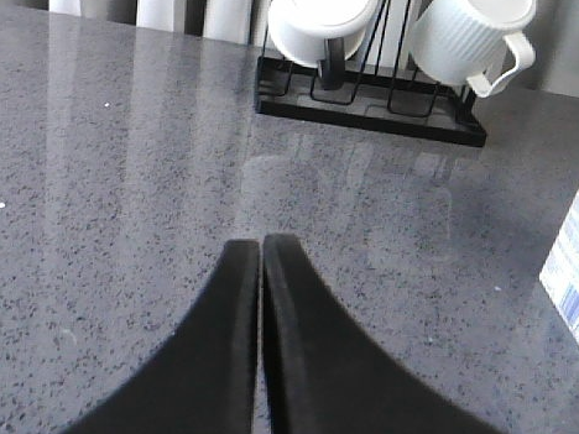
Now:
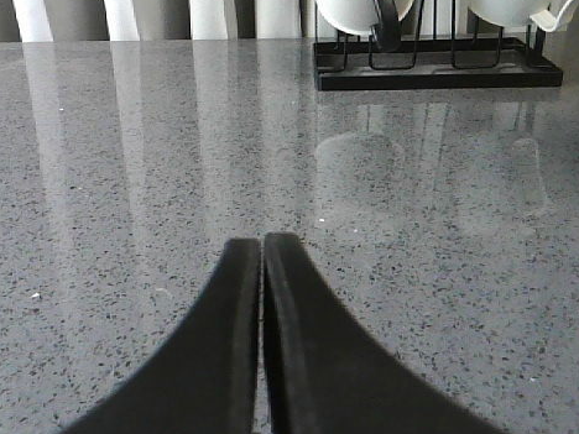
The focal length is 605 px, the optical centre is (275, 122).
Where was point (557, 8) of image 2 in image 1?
[493, 76]
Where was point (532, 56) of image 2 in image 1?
[462, 111]
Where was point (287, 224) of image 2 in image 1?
[204, 269]
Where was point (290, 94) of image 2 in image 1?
[227, 112]
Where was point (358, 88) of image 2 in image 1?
[295, 117]
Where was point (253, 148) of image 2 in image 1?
[182, 172]
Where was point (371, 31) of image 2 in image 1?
[317, 65]
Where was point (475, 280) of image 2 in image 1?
hidden
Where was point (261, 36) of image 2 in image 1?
[208, 35]
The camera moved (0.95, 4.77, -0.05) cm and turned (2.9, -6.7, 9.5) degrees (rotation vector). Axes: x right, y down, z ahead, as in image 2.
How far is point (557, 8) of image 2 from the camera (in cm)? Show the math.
In image 1: (493, 76)
Lens distortion: small
With the camera's turn undone = (493, 76) rotated by (-2.9, 6.7, -9.5) degrees = (567, 62)
Shift in y = 62 - 8 = 54 px
Pixels from centre = 62 - 122 = -60 px
Depth = (focal length * move down - pixels from centre * move ahead) / shift = (605 * 4.77 - (-60) * (-0.05)) / 54 = (2885.85 - 3) / 54 = 2882.85 / 54 = 53.4 cm
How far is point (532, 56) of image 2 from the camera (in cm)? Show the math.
In image 1: (462, 111)
Lens distortion: small
With the camera's turn undone = (462, 111) rotated by (-2.9, 6.7, -9.5) degrees = (540, 104)
Shift in y = 104 - 56 = 48 px
Pixels from centre = 104 - 122 = -18 px
Depth = (focal length * move down - pixels from centre * move ahead) / shift = (605 * 4.77 - (-18) * (-0.05)) / 48 = (2885.85 - 0.9) / 48 = 2884.95 / 48 = 60.1 cm
